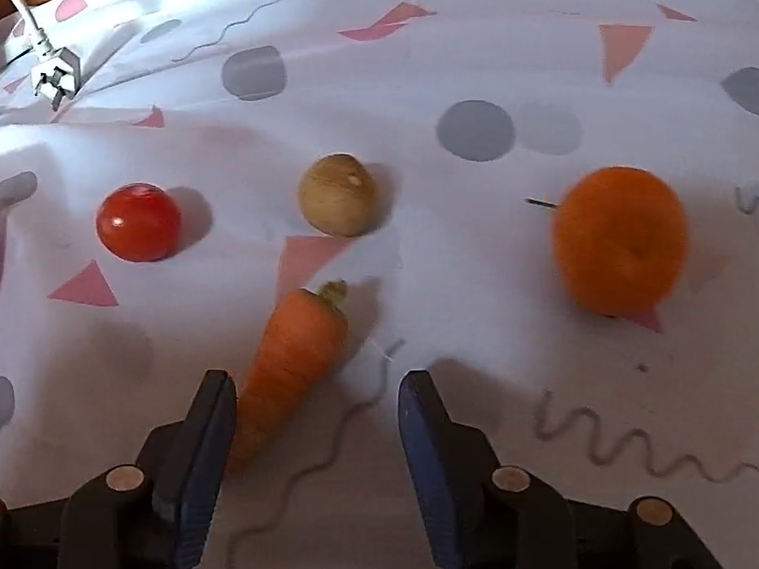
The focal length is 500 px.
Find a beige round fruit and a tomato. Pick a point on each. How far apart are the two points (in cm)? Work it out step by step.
Beige round fruit: at (337, 190), depth ≈ 15.4 cm
Tomato: at (139, 219), depth ≈ 16.4 cm
Gap across the image ≈ 6.8 cm
Depth gap = 16.4 - 15.4 = 1.0 cm
Straight-line distance = sqrt(gap across the image^2 + depth gap^2) = sqrt(6.8^2 + 1.0^2) = 6.9 cm
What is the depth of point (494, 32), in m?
0.182
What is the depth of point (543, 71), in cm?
18.3
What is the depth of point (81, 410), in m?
0.140
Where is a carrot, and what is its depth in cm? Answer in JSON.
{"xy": [301, 344], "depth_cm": 12.3}
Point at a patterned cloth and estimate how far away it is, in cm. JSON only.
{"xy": [315, 62], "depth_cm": 20.5}
